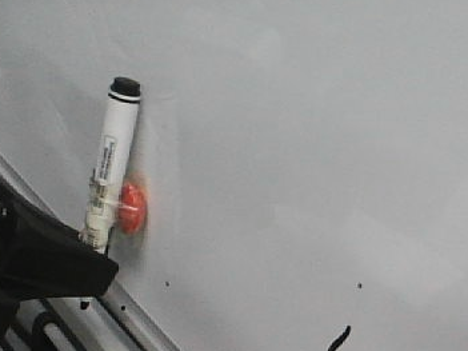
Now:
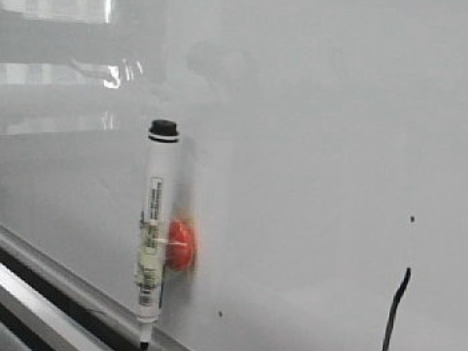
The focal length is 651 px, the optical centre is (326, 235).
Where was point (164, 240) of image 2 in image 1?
[113, 202]
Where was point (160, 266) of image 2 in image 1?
[106, 228]
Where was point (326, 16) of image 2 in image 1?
[304, 46]
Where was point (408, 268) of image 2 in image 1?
[349, 326]
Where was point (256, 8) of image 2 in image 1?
[232, 1]
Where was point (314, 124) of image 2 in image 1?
[277, 151]
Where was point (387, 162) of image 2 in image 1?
[344, 220]
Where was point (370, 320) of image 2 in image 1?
out of view
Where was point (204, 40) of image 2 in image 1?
[173, 8]
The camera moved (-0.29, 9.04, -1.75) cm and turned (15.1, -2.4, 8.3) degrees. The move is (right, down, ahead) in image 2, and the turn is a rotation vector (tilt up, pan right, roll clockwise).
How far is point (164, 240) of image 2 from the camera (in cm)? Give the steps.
Same point in image 1: (113, 202)
Lens distortion: small
Corrected for the turn = (113, 202) rotated by (-15.1, 2.4, -8.3) degrees = (147, 405)
Parallax in y = 405 − 240 = 165 px
Pixels from centre = 405 − 235 = 170 px
Depth = (focal length × move down − pixels from centre × move ahead) ÷ parallax = (651 × 9.04 − 170 × (-1.75)) ÷ 165 = (5885.04 − (-297.5)) ÷ 165 = 6182.54 ÷ 165 = 37.5 cm
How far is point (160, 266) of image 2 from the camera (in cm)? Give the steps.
Same point in image 1: (106, 228)
Lens distortion: small
Corrected for the turn = (106, 228) rotated by (-15.1, 2.4, -8.3) degrees = (142, 433)
Parallax in y = 433 − 266 = 167 px
Pixels from centre = 433 − 235 = 198 px
Depth = (focal length × move down − pixels from centre × move ahead) ÷ parallax = (651 × 9.04 − 198 × (-1.75)) ÷ 167 = (5885.04 − (-346.5)) ÷ 167 = 6231.54 ÷ 167 = 37.3 cm
